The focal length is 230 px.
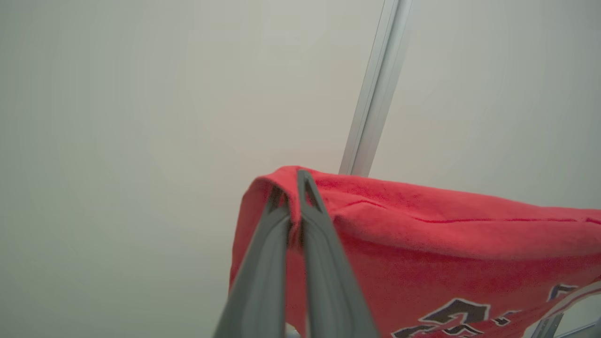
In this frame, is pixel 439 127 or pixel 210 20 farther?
pixel 439 127

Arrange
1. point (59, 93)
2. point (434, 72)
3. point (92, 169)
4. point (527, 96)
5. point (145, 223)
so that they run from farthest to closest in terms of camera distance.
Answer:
point (527, 96)
point (434, 72)
point (145, 223)
point (92, 169)
point (59, 93)

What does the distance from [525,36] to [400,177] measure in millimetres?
421

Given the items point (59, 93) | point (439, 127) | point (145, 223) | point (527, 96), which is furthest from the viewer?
point (527, 96)

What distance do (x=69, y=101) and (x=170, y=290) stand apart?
35.0 centimetres

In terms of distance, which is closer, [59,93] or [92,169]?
[59,93]

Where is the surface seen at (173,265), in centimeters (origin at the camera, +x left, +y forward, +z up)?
(22.5, 40.5, -18.3)

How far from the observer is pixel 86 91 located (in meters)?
0.305

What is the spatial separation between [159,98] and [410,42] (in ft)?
1.432

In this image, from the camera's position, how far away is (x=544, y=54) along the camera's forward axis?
19.98 inches

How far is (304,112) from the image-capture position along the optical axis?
0.395 m

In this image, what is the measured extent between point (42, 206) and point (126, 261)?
0.150 m

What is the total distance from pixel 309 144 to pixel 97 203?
0.349 meters

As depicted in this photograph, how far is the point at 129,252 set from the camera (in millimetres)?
379

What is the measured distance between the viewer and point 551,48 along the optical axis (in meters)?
0.508

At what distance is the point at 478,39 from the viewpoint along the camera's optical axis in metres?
0.449

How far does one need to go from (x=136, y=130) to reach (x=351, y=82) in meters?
0.352

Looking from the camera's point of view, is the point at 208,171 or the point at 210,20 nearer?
the point at 210,20

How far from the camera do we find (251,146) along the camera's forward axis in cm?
38.6

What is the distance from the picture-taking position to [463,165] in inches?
20.73

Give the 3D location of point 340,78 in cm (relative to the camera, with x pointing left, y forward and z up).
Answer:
(-7.0, 39.6, 14.5)

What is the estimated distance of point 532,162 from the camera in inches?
23.20

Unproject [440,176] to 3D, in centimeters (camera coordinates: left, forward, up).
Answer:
(-31.8, 51.5, -3.1)
